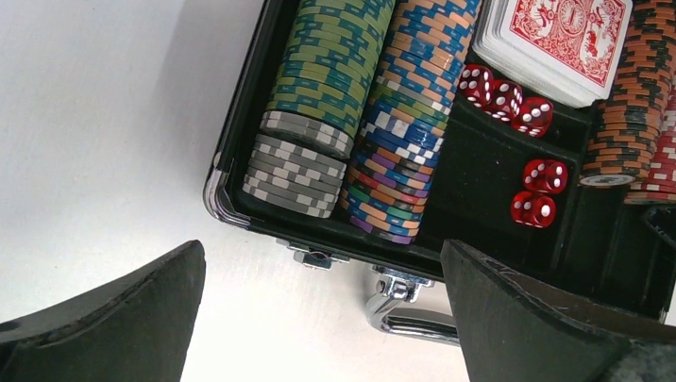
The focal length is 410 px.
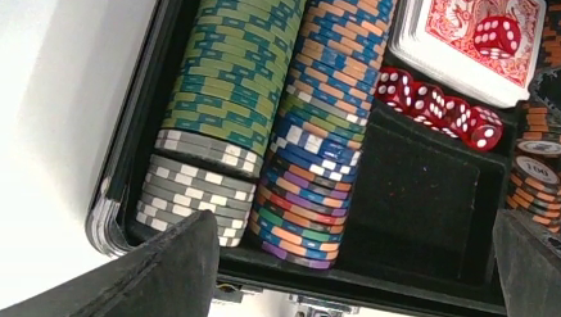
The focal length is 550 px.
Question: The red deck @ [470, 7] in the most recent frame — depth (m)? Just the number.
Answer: 0.277

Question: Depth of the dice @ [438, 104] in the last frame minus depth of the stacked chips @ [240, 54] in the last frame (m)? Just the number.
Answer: 0.066

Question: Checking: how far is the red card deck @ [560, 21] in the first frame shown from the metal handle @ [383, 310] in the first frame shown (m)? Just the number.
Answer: 0.183

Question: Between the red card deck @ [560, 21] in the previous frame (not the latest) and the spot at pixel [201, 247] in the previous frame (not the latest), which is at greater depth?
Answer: red card deck @ [560, 21] in the previous frame (not the latest)

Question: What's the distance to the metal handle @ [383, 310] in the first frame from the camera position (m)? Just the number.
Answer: 0.206

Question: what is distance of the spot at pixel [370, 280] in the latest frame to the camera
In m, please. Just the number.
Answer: 0.230

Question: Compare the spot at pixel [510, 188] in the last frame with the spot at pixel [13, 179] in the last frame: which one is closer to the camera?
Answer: spot at pixel [13, 179] in the last frame

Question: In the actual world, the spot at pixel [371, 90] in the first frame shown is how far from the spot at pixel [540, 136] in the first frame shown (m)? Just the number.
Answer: 0.113

